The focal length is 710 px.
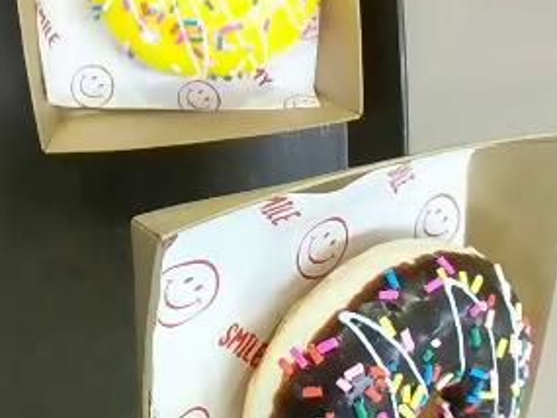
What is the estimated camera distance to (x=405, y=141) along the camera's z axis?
0.312 meters

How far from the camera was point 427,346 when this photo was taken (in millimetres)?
174

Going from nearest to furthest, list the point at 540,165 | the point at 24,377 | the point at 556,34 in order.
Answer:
the point at 540,165 < the point at 24,377 < the point at 556,34

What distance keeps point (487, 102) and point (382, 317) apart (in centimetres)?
22.2

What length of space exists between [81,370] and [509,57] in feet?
0.876

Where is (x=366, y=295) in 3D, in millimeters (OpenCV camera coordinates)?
(21, 21, 169)

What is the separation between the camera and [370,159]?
1.066 feet

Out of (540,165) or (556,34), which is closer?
(540,165)

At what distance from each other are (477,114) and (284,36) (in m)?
0.131

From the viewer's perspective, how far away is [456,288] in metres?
0.178

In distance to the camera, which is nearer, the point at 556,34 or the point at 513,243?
the point at 513,243

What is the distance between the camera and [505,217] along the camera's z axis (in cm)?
20.7

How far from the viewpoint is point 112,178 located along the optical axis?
0.990 feet

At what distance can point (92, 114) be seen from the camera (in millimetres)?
286

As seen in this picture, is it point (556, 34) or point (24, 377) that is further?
point (556, 34)

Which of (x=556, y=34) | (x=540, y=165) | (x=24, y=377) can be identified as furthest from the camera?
(x=556, y=34)

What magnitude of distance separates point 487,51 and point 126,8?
0.630 ft

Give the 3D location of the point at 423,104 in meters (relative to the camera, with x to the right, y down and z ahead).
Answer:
(0.073, -0.052, 0.346)

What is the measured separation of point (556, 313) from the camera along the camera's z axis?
1.313 ft

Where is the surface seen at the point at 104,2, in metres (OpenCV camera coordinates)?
(-0.064, -0.079, 0.255)

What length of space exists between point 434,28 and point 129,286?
7.60 inches

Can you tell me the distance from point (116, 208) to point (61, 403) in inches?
3.89

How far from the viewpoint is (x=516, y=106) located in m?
0.363
